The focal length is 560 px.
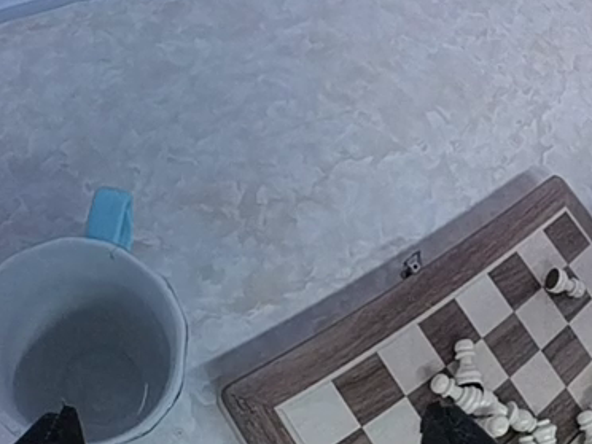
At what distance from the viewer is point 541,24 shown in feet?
1.694

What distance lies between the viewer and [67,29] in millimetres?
388

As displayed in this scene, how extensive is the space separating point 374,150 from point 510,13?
0.827 feet

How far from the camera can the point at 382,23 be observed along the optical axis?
0.460 meters

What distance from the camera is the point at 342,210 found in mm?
368

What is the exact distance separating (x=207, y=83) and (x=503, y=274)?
0.792 feet

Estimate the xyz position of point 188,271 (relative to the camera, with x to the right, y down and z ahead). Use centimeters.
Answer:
(-6.3, 2.9, 32.7)

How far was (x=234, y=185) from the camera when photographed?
35.9cm

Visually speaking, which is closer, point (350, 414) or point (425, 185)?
point (350, 414)

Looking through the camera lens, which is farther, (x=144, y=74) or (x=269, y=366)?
(x=144, y=74)

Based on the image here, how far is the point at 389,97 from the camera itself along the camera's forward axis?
1.383 feet

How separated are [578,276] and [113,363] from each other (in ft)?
0.981

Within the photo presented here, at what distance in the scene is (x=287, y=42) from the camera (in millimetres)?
425

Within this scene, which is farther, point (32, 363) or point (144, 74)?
point (144, 74)

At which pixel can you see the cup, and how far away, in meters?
(75, 336), 0.263 meters

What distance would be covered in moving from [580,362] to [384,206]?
0.552ft

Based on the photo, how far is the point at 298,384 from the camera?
0.286 meters

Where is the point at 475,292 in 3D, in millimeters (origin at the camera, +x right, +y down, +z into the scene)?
(110, 44, 333)

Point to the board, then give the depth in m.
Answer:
[370, 392], 0.292 m
